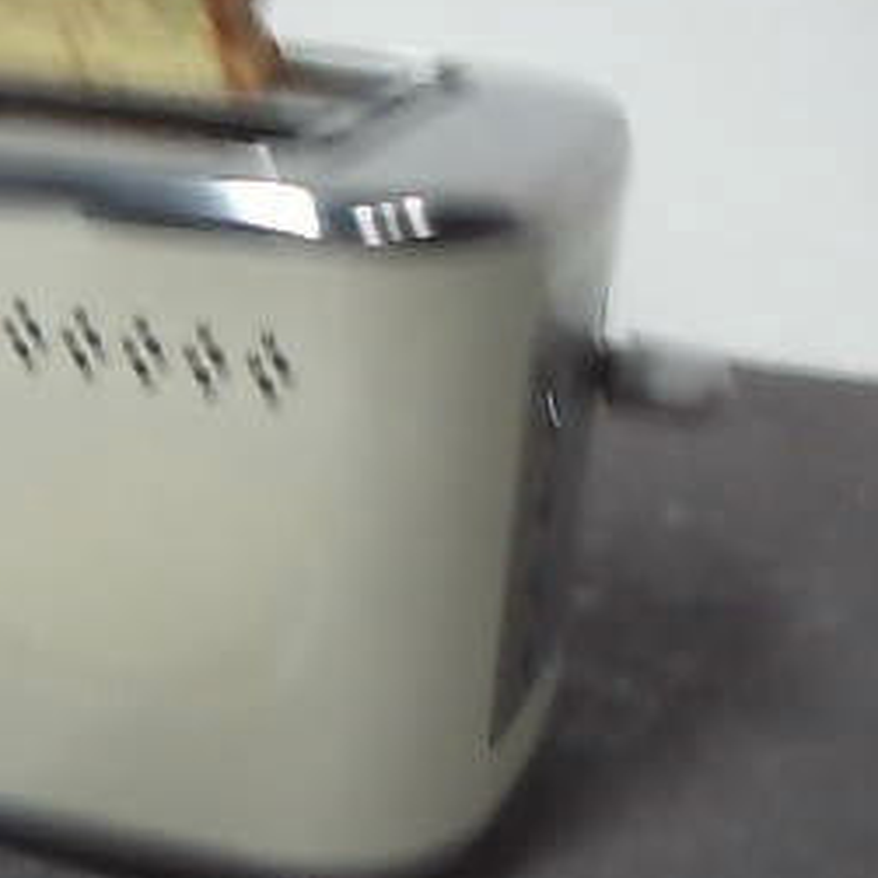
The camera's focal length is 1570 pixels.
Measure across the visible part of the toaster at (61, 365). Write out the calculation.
Real span ≈ 17.5 cm
Endpoints: (27, 830), (81, 94)
Span in the image = √((81 - 27)² + (830 - 94)²) = 738 px
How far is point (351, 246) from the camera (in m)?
0.295
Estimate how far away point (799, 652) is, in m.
0.515
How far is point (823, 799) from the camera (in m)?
0.443
